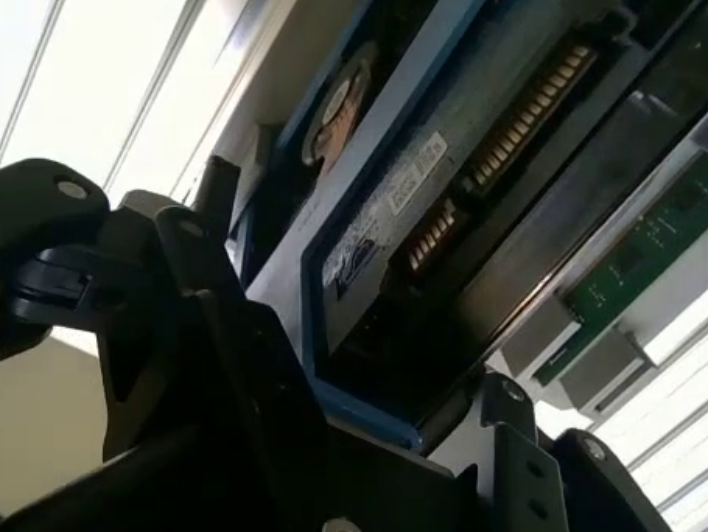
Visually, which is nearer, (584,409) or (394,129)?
(394,129)

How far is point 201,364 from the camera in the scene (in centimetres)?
8.1

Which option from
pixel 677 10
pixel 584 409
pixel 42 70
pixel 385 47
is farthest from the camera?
pixel 584 409

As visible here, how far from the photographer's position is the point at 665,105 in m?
0.07

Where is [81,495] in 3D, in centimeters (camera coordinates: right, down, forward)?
(-2.8, 2.4, 6.0)

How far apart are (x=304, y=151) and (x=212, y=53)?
0.215 feet

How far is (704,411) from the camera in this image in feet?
1.05

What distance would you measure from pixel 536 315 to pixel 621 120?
0.638 feet

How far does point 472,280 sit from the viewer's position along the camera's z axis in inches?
3.56

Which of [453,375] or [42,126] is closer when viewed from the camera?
[453,375]

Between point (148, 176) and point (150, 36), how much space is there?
0.05 m

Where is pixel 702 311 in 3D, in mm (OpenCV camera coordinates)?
(156, 21, 287)

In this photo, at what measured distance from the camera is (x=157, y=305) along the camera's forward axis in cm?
9.5

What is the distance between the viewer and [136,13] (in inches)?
7.96

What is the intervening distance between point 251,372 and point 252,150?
147 millimetres

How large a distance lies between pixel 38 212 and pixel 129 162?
151 mm

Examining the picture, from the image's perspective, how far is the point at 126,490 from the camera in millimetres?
63

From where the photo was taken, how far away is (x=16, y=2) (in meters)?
0.20

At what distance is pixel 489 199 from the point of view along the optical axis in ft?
0.29

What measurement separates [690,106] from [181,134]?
18.4cm

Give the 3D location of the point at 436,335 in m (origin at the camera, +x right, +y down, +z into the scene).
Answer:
(0.012, 0.011, 0.095)

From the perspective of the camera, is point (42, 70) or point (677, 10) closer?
point (677, 10)

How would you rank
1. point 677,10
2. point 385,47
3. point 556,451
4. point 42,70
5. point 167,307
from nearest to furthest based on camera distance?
point 677,10
point 167,307
point 556,451
point 385,47
point 42,70
